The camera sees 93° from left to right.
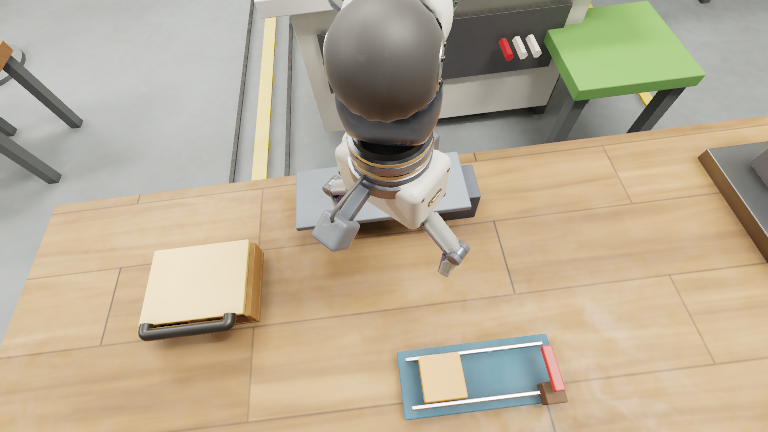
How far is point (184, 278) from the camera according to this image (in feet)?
1.67

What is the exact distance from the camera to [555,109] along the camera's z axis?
5.914 feet

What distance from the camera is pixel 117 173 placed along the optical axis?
5.839ft

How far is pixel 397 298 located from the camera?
1.740ft

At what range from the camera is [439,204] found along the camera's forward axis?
0.52 m

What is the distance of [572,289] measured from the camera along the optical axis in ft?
1.71

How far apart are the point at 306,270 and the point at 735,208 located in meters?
0.66

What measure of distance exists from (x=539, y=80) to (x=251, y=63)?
156.8 centimetres

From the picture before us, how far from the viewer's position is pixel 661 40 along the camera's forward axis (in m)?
1.28

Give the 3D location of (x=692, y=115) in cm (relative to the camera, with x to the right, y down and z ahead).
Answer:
(146.4, -47.7, 173.1)

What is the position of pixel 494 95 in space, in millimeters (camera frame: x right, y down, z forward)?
(492, -536, 1623)

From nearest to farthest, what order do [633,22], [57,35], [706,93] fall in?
[633,22] < [706,93] < [57,35]

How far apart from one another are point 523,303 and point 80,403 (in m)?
0.62

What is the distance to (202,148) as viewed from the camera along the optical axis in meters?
1.82

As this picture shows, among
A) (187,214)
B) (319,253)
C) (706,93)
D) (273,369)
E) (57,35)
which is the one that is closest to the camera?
(273,369)

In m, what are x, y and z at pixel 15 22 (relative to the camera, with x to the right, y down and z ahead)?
(-2.506, -1.316, 2.480)

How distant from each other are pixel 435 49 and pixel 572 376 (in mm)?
457

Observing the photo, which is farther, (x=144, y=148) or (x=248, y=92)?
(x=248, y=92)

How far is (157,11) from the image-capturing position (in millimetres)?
2437

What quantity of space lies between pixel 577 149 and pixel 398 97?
1.835ft

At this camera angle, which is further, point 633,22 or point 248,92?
point 248,92

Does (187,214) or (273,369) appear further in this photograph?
(187,214)

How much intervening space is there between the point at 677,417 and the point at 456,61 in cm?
130.2
